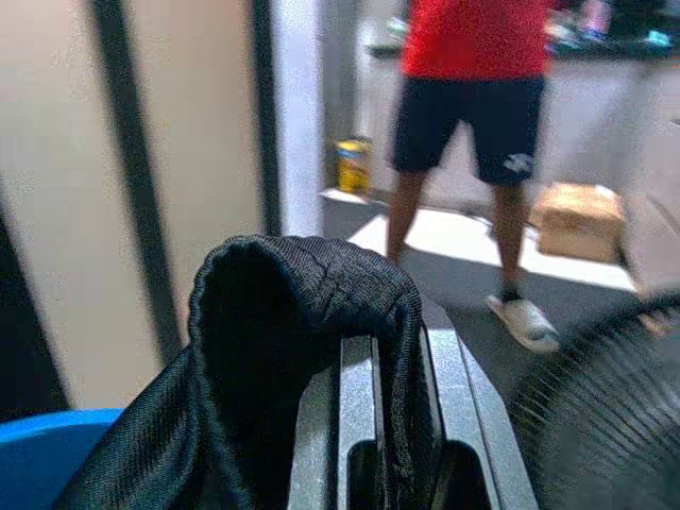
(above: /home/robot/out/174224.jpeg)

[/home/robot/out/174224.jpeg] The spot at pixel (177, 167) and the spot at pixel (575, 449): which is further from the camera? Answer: spot at pixel (177, 167)
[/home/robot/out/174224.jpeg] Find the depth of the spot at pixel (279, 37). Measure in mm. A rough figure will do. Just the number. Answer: 981
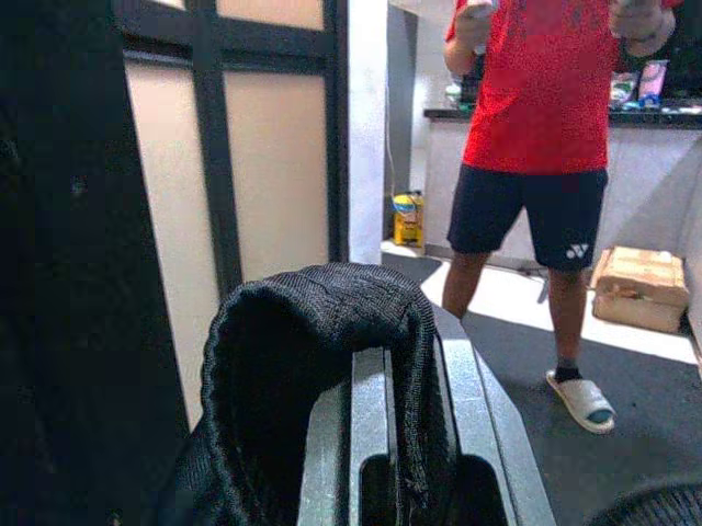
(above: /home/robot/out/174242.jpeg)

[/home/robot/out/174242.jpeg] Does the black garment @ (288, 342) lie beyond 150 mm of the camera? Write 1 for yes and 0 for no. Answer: 0
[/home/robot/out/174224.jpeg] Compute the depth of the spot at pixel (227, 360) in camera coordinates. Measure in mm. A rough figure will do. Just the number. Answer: 86
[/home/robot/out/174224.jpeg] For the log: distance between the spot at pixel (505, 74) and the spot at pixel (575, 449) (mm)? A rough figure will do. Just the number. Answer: 929
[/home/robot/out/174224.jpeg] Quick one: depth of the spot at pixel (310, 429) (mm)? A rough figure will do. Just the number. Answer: 70
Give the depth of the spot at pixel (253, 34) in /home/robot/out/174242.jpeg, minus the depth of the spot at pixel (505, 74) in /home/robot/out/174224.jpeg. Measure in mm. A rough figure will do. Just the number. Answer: -194
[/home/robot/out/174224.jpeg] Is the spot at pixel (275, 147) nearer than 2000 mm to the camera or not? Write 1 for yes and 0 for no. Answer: 1
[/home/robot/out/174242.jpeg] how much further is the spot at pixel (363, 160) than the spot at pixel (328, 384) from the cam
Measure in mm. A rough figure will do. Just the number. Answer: 1079
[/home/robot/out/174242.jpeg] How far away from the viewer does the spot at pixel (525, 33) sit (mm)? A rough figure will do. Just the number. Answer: 1046
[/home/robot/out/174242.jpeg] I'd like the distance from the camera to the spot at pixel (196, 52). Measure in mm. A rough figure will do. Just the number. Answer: 727
